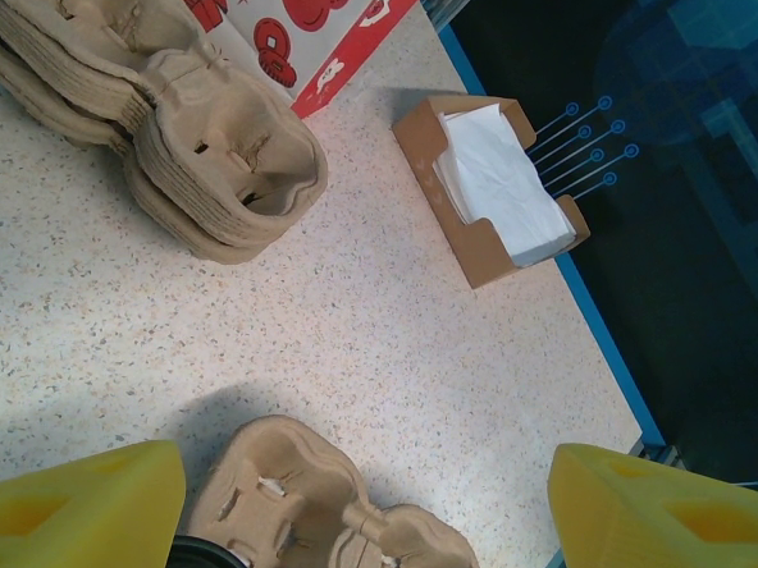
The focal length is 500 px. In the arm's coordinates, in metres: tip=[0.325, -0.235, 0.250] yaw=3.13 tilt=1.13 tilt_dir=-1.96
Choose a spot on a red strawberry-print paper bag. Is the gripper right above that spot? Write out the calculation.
Red strawberry-print paper bag: at (302, 35)
Spot straight below the gripper: (92, 529)
Error right in the picture ≈ 0.037 m
Error up in the picture ≈ 0.318 m
Picture right, in the arm's axes = (cos(yaw), sin(yaw)) = (cos(3.13), sin(3.13)) = (-1.000, 0.012)
Picture up, in the arm's axes = (-sin(yaw), cos(yaw)) = (-0.012, -1.000)
Move = error right × picture right + error up × picture up = 0.037 × (-1.000, 0.012) + 0.318 × (-0.012, -1.000) = (-0.041, -0.318) m
New position = tip + move = (0.325, -0.235) + (-0.041, -0.318) = (0.284, -0.553) m
Length of the move = √((-0.041)² + (-0.318)²) = 0.321 m
Lined up (within 0.02 m)? 0.321 ≥ 0.02, so no
